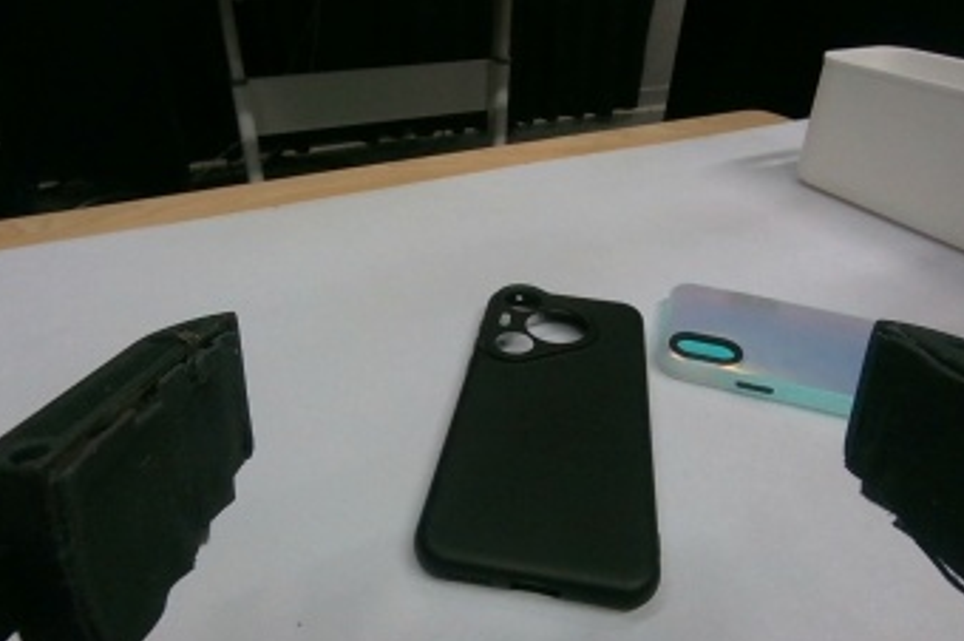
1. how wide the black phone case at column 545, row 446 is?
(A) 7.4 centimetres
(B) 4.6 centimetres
A
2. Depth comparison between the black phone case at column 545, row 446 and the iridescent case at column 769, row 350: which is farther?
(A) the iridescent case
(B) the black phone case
A
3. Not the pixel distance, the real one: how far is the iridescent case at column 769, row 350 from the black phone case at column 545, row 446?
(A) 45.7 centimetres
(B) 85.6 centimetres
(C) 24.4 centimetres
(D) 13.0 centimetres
D
